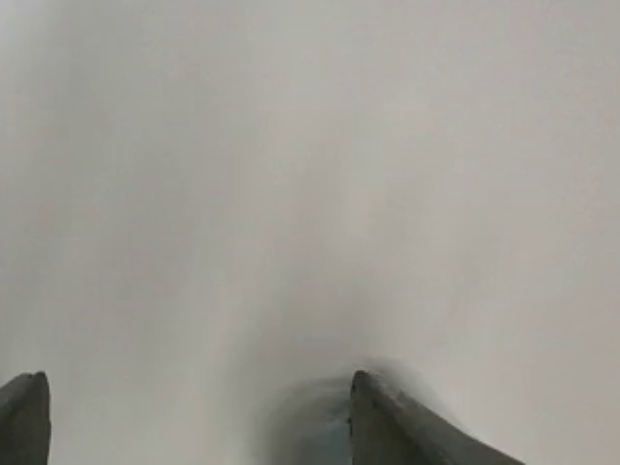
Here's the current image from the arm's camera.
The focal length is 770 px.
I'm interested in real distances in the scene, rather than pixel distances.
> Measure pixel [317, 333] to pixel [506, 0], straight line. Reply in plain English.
Between pixel [317, 333] and pixel [506, 0], the distance is 23.3 cm.
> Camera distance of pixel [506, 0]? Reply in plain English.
Measured from the camera, pixel [506, 0] is 49.8 cm away.
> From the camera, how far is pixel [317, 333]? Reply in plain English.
Seen from the camera, pixel [317, 333] lies at a depth of 43.8 cm.
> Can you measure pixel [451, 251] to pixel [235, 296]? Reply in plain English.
Straight-line distance, pixel [451, 251] to pixel [235, 296]: 12.6 cm.
